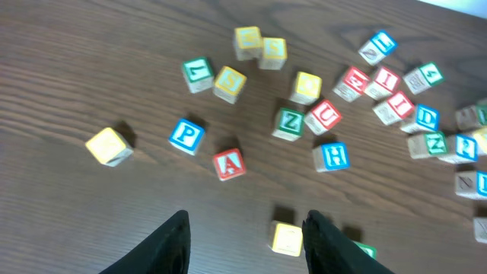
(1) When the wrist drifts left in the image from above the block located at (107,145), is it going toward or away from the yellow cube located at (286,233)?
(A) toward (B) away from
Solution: (B)
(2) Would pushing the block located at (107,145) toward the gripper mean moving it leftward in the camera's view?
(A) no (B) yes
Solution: (A)
